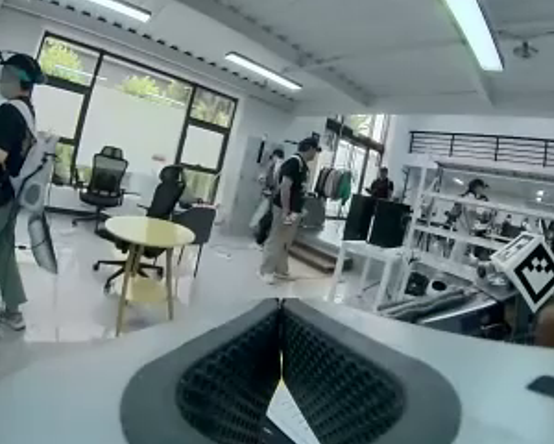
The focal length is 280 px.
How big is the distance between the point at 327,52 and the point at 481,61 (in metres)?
1.933

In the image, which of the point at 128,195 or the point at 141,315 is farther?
the point at 128,195

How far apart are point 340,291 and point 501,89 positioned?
356.6cm

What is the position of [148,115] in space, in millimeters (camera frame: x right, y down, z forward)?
(-2270, -1791, 4355)

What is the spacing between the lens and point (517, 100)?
112.59 inches

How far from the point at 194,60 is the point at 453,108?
4.370 metres

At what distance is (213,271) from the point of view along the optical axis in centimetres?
343.1

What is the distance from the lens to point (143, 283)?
2116 mm

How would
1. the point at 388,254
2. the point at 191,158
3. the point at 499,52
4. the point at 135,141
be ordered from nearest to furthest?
the point at 499,52
the point at 388,254
the point at 135,141
the point at 191,158

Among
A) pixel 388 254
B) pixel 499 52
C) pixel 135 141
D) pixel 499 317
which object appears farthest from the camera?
pixel 135 141

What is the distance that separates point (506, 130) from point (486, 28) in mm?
5287

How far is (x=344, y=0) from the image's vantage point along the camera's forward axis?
2.026 m

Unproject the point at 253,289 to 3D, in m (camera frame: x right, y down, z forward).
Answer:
(-0.262, 0.776, 3.214)

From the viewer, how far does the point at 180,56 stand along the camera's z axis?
402.6 cm

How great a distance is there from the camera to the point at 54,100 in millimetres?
3339

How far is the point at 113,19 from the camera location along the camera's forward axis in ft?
10.108

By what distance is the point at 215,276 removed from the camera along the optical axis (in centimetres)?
326.4

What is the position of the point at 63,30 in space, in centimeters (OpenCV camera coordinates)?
(-332.1, -274.4, 296.5)

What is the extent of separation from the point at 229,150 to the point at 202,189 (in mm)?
955

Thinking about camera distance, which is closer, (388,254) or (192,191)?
(388,254)

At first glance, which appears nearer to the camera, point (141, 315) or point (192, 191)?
point (141, 315)

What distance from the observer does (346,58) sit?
119.68 inches

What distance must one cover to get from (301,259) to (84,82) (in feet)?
15.265
